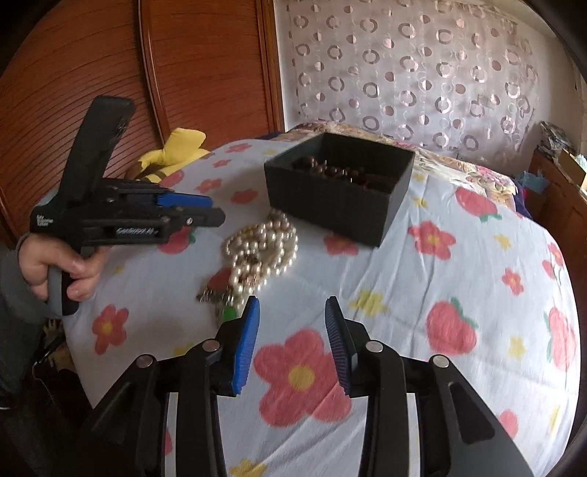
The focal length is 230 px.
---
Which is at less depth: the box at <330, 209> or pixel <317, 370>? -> pixel <317, 370>
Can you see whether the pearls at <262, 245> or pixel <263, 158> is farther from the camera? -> pixel <263, 158>
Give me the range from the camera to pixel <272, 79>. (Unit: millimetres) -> 1059 millimetres
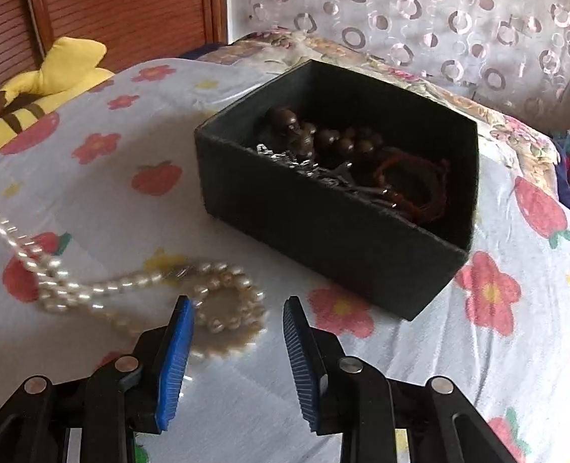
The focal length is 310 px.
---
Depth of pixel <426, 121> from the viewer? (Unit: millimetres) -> 188 millimetres
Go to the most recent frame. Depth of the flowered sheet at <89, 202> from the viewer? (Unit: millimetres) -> 175 millimetres
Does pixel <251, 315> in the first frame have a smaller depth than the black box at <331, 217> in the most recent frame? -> yes
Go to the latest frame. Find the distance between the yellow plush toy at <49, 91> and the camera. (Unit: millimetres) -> 443 millimetres
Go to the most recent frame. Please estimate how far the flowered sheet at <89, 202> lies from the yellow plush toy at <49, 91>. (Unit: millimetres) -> 505 millimetres
